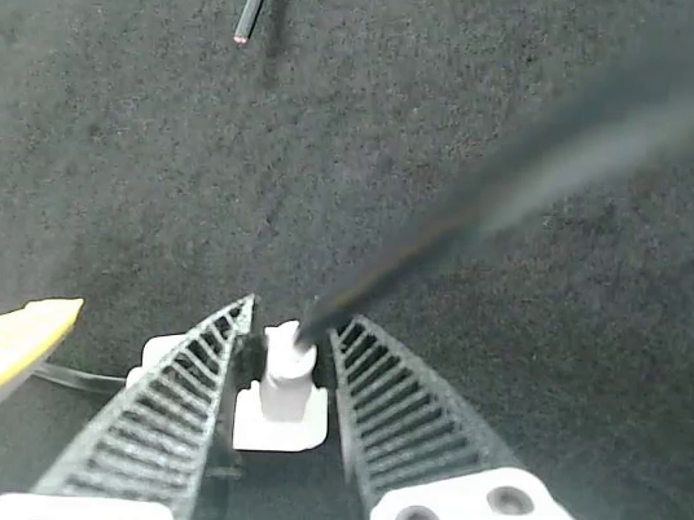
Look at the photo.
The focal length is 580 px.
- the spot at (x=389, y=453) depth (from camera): 3.6 inches
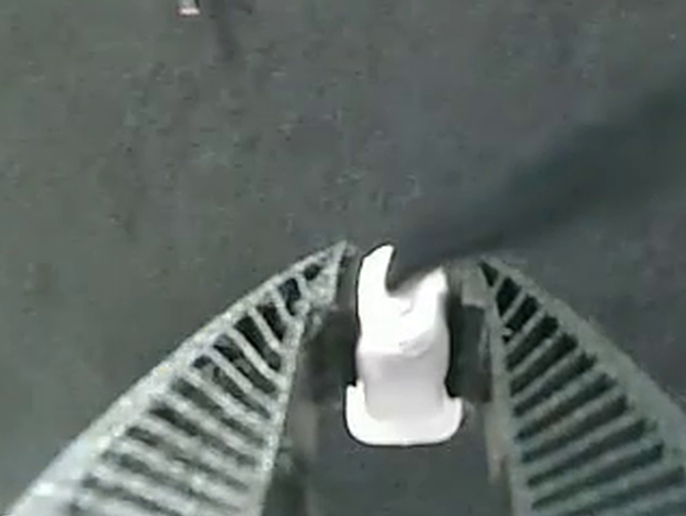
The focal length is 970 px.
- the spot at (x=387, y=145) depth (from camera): 10.2 inches
